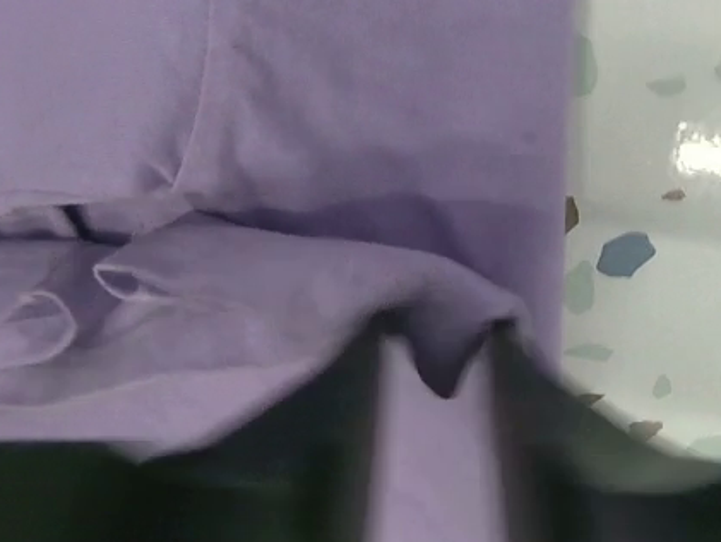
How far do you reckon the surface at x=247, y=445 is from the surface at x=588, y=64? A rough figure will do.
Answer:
11 cm
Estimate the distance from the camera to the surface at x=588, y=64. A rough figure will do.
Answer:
15 cm
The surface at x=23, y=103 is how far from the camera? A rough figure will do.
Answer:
18 cm
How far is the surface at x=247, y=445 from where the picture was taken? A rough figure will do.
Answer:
8 cm
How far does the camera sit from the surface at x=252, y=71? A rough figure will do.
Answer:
16 cm
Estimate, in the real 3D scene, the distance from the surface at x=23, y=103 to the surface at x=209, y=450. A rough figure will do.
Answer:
14 cm
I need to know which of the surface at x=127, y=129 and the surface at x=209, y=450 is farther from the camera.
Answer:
the surface at x=127, y=129
